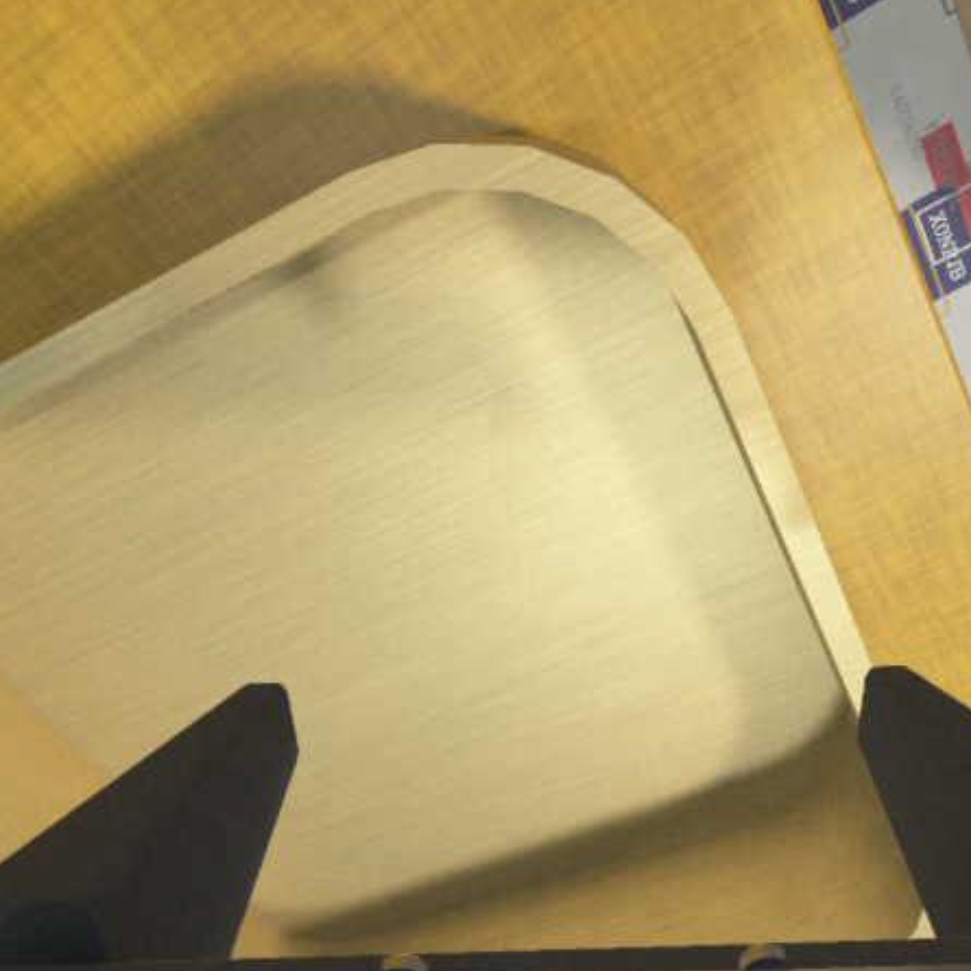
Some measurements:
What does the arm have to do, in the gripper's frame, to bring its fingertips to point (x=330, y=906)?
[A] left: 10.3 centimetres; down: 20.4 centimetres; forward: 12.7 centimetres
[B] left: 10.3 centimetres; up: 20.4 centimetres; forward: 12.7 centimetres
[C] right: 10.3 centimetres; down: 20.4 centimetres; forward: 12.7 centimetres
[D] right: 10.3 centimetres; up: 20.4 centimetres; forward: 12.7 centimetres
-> A
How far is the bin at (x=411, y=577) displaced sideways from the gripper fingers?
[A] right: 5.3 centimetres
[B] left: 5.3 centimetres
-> B
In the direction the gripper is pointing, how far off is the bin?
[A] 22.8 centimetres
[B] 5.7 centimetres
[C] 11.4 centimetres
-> C
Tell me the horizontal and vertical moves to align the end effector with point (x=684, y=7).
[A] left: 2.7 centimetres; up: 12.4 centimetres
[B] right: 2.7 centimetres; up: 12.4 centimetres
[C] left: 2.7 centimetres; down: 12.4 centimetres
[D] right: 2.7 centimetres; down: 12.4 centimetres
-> B
